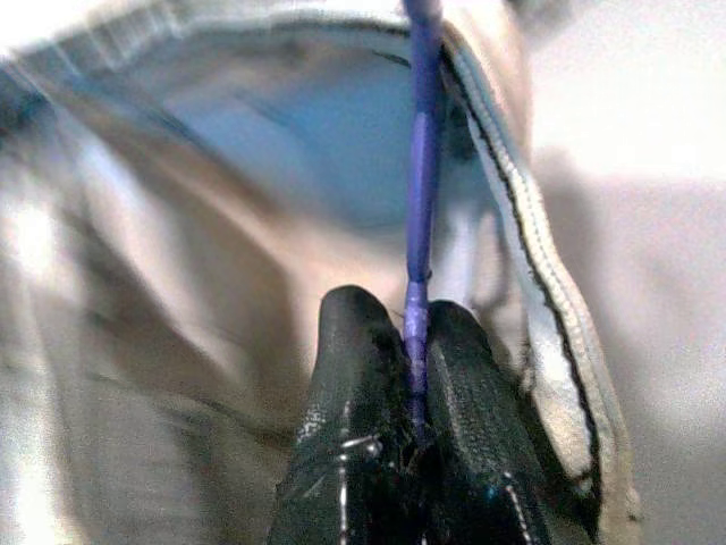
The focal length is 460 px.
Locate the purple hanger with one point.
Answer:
(423, 148)

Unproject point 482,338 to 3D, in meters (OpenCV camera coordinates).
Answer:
(0.021, 0.011, 0.079)

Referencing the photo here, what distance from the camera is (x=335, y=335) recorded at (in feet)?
0.250

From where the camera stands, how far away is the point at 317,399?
6.7cm

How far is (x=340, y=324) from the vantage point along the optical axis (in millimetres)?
78

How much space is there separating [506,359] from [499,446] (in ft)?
0.147

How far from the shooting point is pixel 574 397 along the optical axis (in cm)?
7.3

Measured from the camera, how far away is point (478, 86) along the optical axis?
0.232 ft

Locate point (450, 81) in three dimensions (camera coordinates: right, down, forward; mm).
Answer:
(14, -29, 69)

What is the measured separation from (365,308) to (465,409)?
26 mm

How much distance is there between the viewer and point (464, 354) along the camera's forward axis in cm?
7.3

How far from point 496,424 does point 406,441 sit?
13 mm

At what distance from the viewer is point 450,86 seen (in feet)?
0.230

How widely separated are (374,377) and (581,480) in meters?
0.035

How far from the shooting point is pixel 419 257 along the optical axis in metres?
0.082
